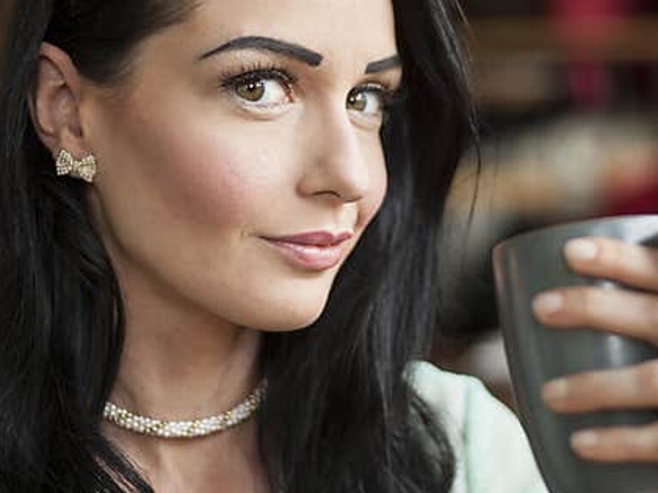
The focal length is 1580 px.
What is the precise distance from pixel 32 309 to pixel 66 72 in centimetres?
13

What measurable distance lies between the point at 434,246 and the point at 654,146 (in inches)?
161

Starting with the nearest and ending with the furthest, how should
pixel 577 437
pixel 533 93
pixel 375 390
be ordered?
pixel 577 437 → pixel 375 390 → pixel 533 93

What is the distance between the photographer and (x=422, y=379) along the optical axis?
945mm

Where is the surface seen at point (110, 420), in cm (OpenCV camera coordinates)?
(-12, 9, 84)

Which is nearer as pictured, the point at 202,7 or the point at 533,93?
the point at 202,7

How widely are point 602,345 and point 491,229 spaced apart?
432 centimetres

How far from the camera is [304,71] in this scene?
0.75 metres

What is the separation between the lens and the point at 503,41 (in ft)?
14.1

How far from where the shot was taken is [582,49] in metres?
4.43

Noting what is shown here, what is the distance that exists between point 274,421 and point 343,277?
0.31 feet

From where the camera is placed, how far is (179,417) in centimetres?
85

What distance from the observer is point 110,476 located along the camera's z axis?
0.81 meters

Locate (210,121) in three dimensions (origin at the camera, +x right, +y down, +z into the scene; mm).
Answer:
(-56, -59, 750)

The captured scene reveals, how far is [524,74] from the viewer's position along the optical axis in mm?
4581

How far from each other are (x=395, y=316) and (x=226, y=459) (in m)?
0.13

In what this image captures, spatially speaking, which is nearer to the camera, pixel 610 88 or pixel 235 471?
pixel 235 471

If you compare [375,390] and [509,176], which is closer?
[375,390]

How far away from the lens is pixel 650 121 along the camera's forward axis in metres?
4.90

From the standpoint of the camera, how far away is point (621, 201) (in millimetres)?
3957

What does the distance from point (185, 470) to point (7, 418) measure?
0.10 meters

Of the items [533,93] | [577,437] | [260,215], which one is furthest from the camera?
[533,93]

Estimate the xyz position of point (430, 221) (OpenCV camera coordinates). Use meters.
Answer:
(0.06, -0.01, 0.93)
